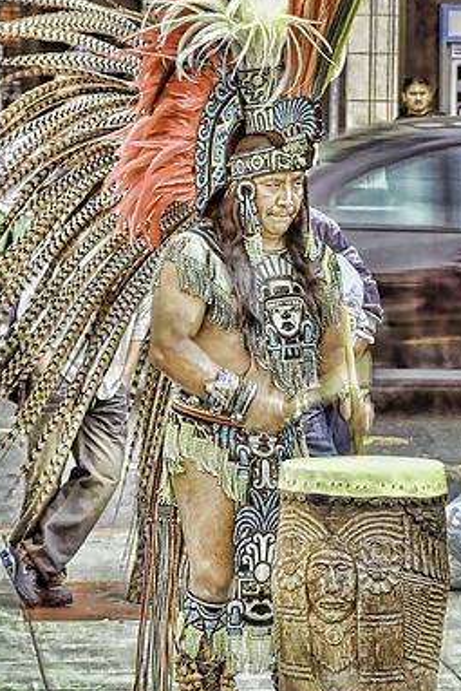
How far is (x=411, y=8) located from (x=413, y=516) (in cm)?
2075

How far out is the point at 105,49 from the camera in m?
9.01

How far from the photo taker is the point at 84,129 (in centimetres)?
904

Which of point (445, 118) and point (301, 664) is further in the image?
point (445, 118)

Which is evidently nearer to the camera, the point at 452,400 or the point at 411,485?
the point at 411,485

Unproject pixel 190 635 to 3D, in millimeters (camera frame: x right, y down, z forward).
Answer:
(-111, 811, 8198)

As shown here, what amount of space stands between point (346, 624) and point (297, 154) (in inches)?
53.4

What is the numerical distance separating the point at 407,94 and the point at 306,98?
44.6 feet

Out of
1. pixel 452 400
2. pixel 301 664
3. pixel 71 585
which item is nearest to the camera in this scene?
pixel 301 664

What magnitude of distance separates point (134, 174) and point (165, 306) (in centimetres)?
65

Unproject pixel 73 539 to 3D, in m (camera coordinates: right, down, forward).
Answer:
(-0.58, 0.71, 10.78)

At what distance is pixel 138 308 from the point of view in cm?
895

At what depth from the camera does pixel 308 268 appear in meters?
8.30

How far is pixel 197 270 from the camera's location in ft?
27.0

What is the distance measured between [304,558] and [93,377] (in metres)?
1.31

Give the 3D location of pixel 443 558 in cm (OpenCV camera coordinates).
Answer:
(58, 58, 799)

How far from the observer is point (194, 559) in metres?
8.22

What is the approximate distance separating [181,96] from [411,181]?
733cm

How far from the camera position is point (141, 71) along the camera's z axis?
863 centimetres

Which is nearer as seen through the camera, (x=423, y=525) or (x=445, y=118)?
(x=423, y=525)

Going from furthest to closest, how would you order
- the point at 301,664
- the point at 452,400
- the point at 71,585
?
the point at 452,400 > the point at 71,585 > the point at 301,664

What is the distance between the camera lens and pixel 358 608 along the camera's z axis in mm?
7795

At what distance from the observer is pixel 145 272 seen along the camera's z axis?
8.92 m
